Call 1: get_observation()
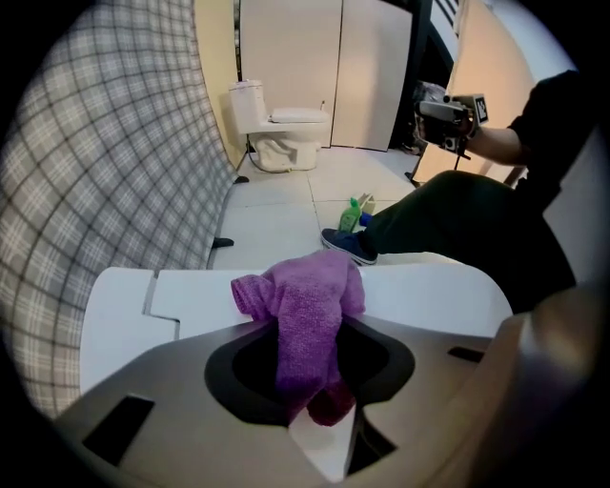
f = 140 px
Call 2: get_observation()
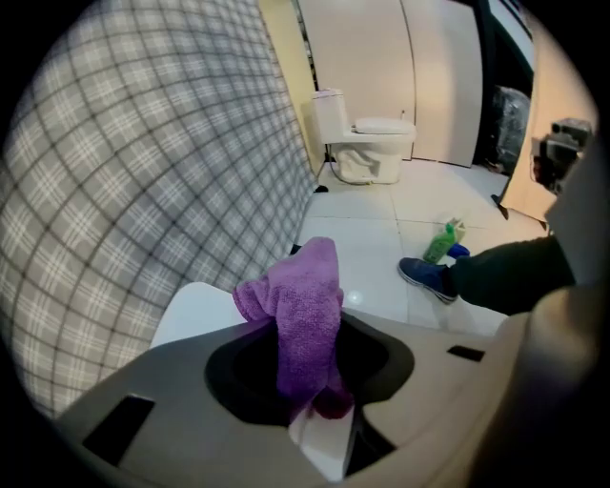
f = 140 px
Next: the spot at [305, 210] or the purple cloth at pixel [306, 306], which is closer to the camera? The purple cloth at pixel [306, 306].
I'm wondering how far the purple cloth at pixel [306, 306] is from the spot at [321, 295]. 0.4 inches.
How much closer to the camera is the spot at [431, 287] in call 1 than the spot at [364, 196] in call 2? 25.7 inches.
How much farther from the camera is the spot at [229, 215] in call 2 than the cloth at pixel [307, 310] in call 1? 9.5 inches.
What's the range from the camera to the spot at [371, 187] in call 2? 31.8 inches.
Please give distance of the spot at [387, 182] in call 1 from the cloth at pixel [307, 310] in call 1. 53.5 inches.
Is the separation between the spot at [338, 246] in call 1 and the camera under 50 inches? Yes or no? Yes.
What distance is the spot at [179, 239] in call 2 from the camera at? 8.7 inches.
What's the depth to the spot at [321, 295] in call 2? 3.2 inches.
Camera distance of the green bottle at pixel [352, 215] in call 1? 24.6 inches.
